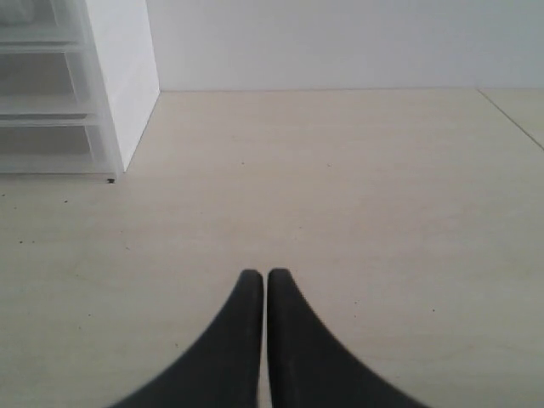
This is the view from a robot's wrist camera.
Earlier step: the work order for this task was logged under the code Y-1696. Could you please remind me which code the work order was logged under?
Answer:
The work order was logged under the code Y-1696.
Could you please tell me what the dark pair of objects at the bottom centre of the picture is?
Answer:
The gripper's two fingers
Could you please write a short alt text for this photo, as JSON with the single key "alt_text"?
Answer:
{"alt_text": "A mostly empty pale wooden surface with a white shelf unit at the upper left and two dark gripper fingers at the bottom."}
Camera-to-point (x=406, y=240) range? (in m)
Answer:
It's about 0.390m away.
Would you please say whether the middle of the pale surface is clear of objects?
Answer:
Yes, the middle of the surface is clear.
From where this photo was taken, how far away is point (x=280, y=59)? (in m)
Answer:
Around 0.641m.
